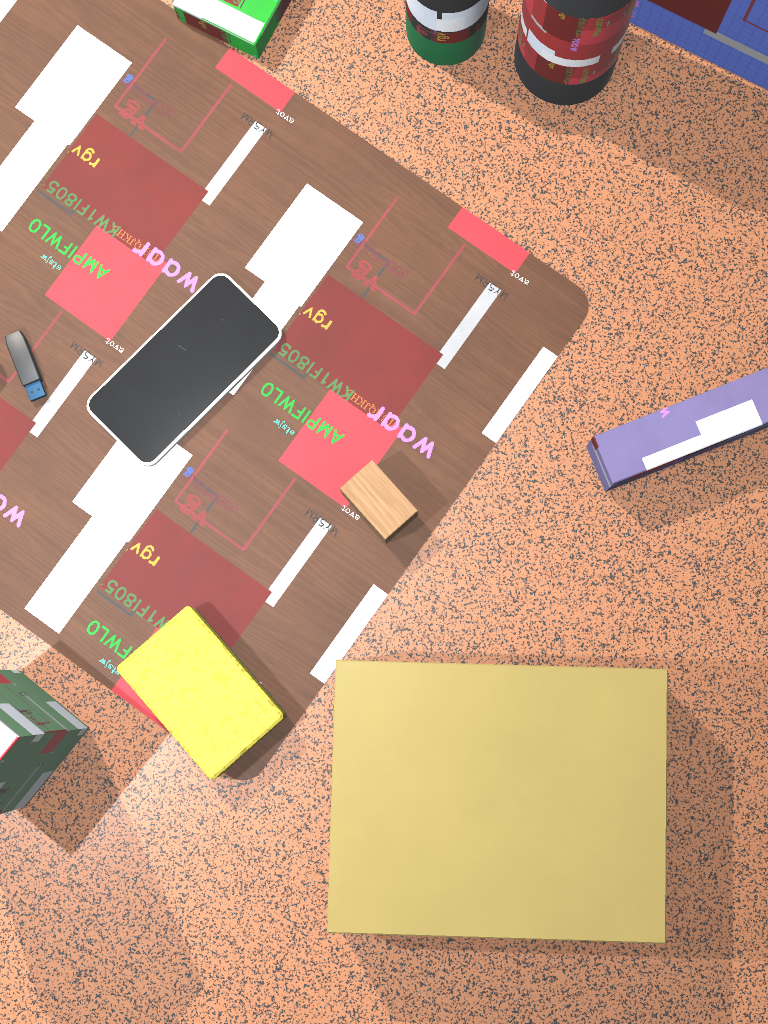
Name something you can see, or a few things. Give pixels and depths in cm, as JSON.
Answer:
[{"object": "box", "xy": [499, 801], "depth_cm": 101.7}, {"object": "phone", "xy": [184, 369], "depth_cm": 112.6}]

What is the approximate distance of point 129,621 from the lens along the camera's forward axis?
1.114 meters

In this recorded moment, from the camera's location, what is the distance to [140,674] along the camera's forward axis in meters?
1.077

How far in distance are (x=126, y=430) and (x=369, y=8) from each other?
0.368 m

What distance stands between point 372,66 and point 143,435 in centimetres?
32.6

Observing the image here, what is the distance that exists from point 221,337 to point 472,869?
0.419 metres

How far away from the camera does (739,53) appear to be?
54.06 inches

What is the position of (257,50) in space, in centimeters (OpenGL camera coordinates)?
(-9.4, 34.2, -114.4)

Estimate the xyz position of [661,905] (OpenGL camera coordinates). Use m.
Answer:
(0.181, -0.257, -1.007)

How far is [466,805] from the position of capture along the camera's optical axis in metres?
1.017

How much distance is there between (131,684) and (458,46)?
1.693ft

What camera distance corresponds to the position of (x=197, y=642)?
3.540ft

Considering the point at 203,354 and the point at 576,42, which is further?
the point at 203,354

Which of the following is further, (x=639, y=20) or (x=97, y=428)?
(x=639, y=20)

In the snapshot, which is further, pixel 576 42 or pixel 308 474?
pixel 308 474

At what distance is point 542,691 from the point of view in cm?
102.4

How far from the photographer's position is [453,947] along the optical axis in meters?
1.085

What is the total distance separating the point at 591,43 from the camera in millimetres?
1043
